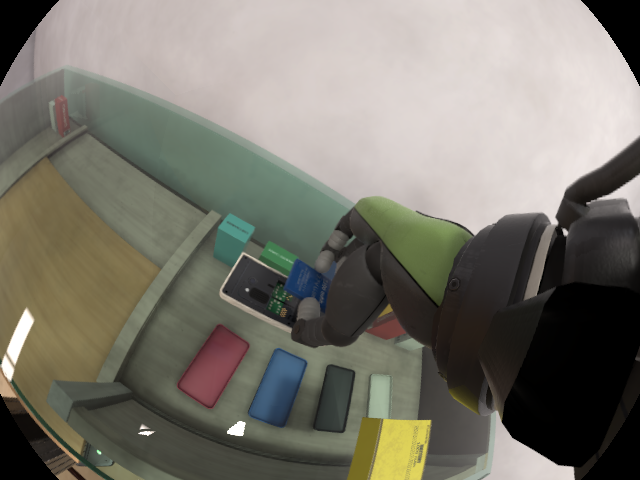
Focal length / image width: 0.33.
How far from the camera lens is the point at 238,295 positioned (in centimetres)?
18.2

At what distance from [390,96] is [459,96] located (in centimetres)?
12.0

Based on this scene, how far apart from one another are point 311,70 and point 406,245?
1.154ft

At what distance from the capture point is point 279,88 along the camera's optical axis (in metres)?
0.307

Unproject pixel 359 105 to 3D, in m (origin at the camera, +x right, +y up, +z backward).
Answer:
(0.066, 0.224, -0.304)

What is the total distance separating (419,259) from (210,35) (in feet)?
1.628

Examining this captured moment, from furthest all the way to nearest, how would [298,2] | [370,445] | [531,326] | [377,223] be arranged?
1. [298,2]
2. [370,445]
3. [377,223]
4. [531,326]

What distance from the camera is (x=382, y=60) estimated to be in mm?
241

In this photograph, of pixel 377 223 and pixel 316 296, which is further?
pixel 316 296

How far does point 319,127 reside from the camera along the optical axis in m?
0.347

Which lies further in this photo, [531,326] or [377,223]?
[377,223]

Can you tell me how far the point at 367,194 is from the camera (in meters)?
0.419

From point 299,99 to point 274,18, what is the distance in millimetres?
167

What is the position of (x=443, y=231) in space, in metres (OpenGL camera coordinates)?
(0.042, 0.003, -0.065)

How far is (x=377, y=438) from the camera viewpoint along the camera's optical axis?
135 millimetres

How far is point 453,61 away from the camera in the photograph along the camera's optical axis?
204 millimetres

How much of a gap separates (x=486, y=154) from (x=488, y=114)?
0.253 feet

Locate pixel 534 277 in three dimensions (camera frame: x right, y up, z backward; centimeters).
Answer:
(4.5, -0.8, -2.8)

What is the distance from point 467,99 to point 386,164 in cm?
19.7

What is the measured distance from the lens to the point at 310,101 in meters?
0.316

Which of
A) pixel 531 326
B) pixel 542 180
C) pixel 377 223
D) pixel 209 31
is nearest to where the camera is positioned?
pixel 531 326

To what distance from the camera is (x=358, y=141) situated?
0.349 metres

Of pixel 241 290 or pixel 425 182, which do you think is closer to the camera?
pixel 241 290
